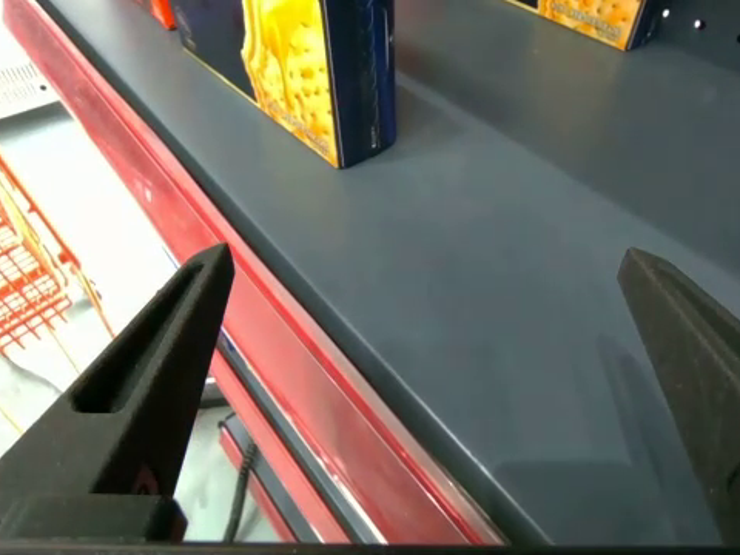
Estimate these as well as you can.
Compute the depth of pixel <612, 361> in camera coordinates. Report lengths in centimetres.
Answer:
17.5
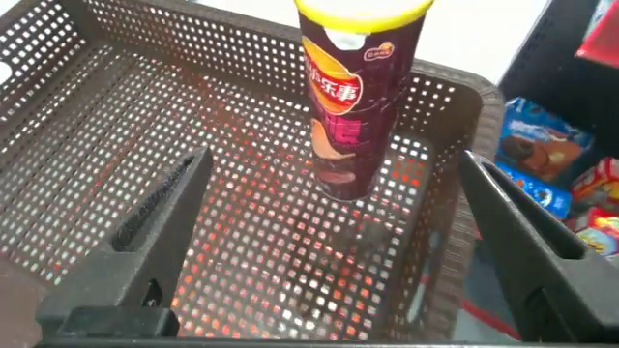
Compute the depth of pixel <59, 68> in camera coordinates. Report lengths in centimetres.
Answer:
40.7
